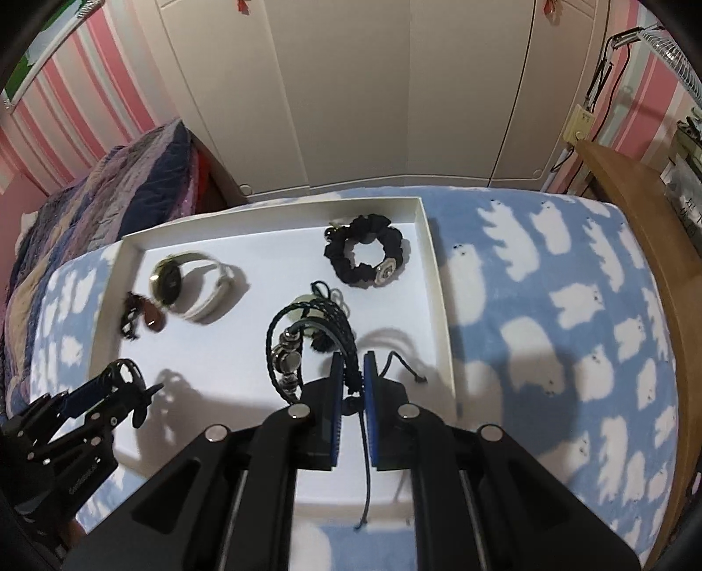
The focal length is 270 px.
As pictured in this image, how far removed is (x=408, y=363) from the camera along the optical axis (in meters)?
0.19

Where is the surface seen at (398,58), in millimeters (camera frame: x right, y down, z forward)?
(142, -698, 591)

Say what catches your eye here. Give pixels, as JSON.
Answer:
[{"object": "braided beaded bracelet", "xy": [298, 347]}]

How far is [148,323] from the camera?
206mm

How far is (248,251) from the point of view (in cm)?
23.9

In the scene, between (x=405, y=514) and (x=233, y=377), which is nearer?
(x=405, y=514)

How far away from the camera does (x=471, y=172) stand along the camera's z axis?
1.01m

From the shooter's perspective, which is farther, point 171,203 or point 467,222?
point 171,203

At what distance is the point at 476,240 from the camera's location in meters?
0.23

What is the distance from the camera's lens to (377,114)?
78.7cm

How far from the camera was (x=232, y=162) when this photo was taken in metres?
0.90

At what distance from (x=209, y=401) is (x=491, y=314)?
241 mm

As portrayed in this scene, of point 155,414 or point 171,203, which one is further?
point 171,203

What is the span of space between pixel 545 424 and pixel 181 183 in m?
1.00

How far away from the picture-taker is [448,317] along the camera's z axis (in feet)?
0.66

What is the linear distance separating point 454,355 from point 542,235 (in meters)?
0.17

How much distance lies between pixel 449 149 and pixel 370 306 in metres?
0.97

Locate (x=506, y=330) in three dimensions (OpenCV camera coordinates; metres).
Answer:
(0.125, 0.034, 0.192)
